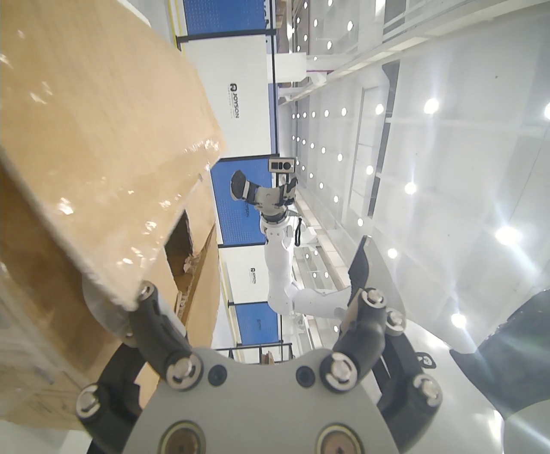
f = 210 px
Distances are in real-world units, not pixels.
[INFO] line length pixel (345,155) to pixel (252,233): 4.78 metres
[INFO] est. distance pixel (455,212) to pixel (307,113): 5.30 metres
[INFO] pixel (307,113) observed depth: 6.97 metres
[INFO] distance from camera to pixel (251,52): 2.33 metres
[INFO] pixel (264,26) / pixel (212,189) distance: 2.11 metres
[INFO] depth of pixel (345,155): 6.54 metres
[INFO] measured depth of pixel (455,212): 3.87 metres
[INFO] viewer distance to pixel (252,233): 3.57 metres
